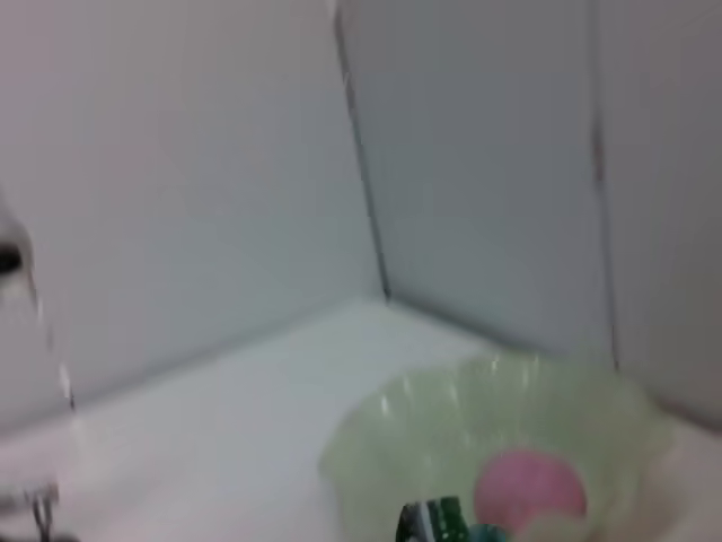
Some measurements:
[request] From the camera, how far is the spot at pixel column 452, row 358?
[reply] 68.4 centimeters
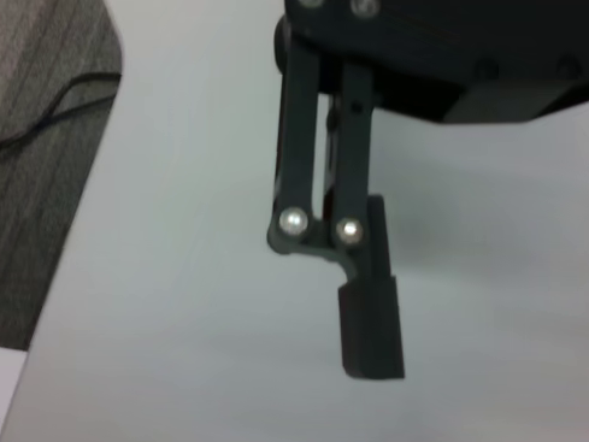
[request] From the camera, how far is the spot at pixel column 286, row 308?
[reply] 22.3 centimeters
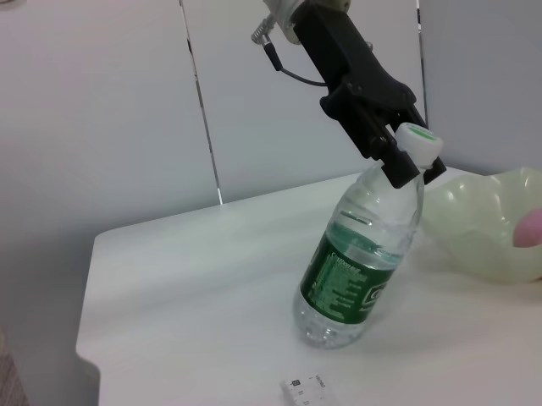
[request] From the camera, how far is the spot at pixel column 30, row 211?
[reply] 82.1 centimeters
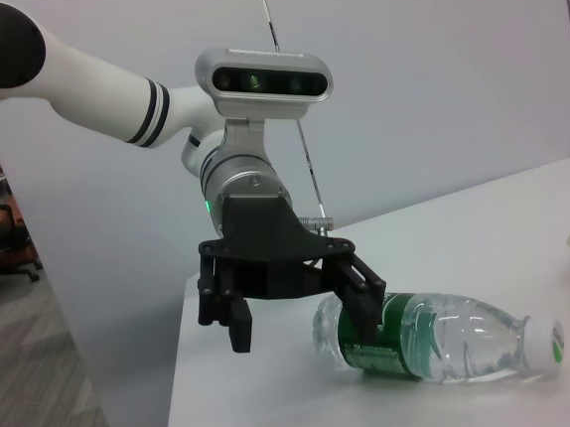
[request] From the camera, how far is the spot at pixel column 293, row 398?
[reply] 46.2 centimeters
